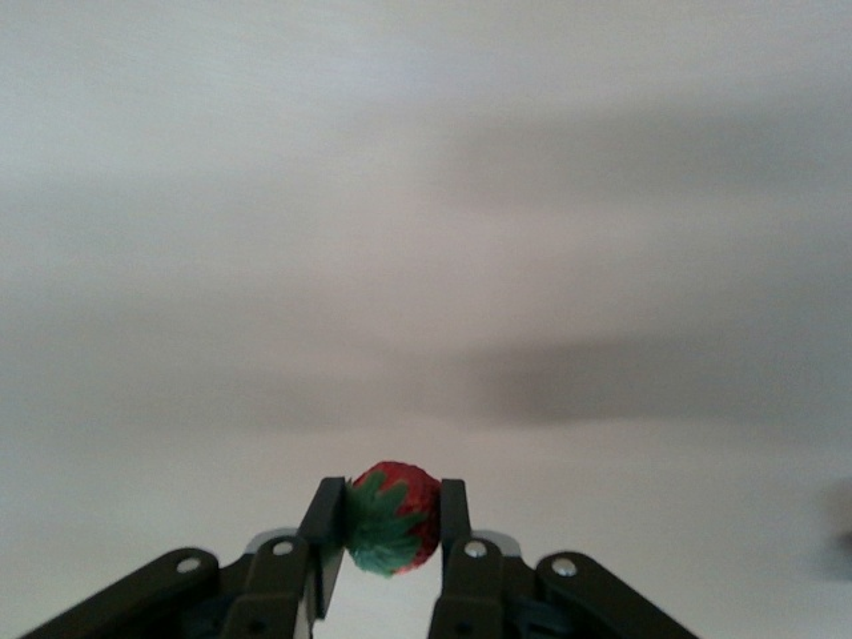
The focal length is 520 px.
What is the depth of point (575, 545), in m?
0.273
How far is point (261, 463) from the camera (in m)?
0.282
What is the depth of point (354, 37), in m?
0.192
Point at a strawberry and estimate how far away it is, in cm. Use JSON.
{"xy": [394, 499], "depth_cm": 14.2}
